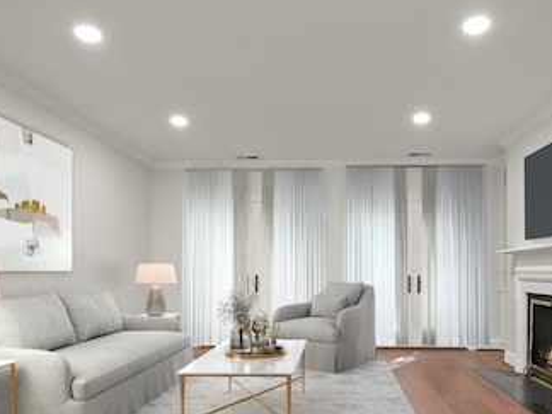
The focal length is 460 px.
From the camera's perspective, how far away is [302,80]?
3.86 meters

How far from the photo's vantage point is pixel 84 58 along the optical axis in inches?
143

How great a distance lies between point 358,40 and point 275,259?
3.74 meters

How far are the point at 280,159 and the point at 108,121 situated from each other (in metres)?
2.21

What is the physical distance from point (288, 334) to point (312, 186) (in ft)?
7.62

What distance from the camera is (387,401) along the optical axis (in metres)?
3.52

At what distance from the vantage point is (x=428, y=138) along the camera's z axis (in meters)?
5.33

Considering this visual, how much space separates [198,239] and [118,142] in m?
1.66

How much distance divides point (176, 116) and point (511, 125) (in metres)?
3.49

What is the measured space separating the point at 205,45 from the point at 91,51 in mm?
832

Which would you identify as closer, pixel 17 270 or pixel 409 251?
pixel 17 270

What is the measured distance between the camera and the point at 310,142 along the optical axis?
557 centimetres

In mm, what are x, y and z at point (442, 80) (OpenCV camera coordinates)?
(1367, -1004, 3769)

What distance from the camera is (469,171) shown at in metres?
6.14

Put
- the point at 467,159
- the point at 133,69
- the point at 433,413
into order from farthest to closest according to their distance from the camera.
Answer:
the point at 467,159 → the point at 133,69 → the point at 433,413

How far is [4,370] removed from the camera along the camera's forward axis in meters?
2.91

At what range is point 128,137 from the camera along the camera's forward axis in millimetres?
5625

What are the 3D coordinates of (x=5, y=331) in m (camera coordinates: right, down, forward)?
(-1.78, 0.85, 3.16)

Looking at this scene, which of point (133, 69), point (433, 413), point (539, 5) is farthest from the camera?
point (133, 69)

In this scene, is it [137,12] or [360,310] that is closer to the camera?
[137,12]

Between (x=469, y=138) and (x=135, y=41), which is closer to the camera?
(x=135, y=41)

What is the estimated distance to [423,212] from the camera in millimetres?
6151

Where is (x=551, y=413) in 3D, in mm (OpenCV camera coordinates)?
(2093, 1562, 3137)
